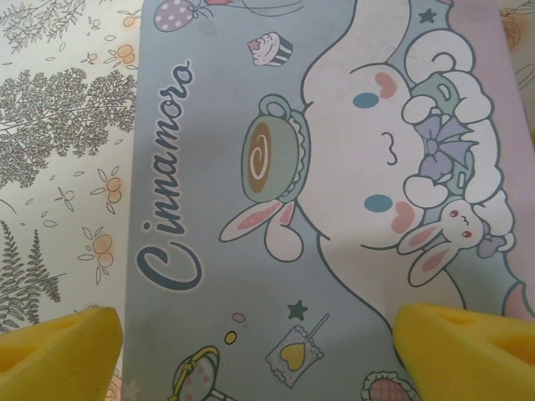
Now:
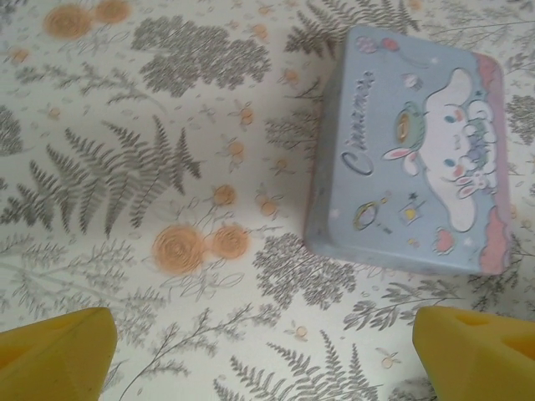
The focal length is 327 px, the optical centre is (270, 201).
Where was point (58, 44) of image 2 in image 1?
out of view
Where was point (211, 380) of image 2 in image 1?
out of view
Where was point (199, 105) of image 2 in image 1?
[52, 180]
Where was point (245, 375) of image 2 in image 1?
out of view
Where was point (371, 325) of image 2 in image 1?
out of view
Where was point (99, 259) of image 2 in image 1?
out of view
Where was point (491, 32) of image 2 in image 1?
out of view
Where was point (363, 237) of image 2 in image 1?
out of view
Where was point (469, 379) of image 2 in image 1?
on the gripper
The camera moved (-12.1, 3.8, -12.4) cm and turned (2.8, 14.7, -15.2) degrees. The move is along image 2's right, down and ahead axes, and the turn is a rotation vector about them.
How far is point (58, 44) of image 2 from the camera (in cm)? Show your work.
Same point in image 1: out of view, so can't triangulate
Depth ~ 29.3 cm
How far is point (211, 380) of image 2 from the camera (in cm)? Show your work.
Same point in image 1: out of view, so can't triangulate
Depth ~ 23.7 cm
